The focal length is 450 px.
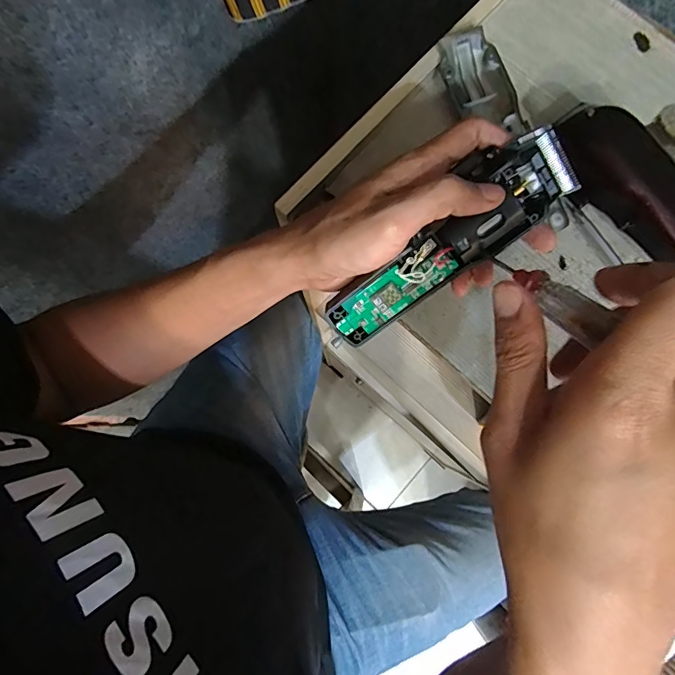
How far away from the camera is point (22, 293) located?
0.529 m

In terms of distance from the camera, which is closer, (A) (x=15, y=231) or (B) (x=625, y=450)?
(B) (x=625, y=450)

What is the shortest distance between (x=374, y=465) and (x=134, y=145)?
91.0 cm

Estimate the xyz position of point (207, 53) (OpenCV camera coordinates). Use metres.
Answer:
(-0.144, -0.314, 0.503)

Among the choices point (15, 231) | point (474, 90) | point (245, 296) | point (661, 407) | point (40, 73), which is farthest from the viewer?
point (15, 231)

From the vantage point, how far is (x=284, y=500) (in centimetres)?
50.5

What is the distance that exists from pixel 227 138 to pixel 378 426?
2.637 ft

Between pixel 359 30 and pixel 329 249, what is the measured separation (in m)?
0.501

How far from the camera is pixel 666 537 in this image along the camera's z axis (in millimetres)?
153

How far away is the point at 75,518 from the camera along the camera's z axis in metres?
0.228

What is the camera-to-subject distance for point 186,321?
32.9 centimetres

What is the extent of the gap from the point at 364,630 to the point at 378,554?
0.273 ft

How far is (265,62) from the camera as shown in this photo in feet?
1.907

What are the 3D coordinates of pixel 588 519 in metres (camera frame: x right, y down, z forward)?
(0.085, 0.062, 0.154)

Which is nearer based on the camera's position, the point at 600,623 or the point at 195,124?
the point at 600,623

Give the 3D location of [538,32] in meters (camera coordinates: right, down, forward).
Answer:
(0.154, -0.235, 0.349)

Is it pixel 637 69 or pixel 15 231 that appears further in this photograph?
pixel 15 231

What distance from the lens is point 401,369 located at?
58.4cm

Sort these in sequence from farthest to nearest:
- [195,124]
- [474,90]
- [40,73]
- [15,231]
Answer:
1. [195,124]
2. [15,231]
3. [40,73]
4. [474,90]

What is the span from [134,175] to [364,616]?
0.590 metres

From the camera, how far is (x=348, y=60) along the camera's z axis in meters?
0.655

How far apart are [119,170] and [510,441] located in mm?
517

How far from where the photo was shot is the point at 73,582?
0.687ft
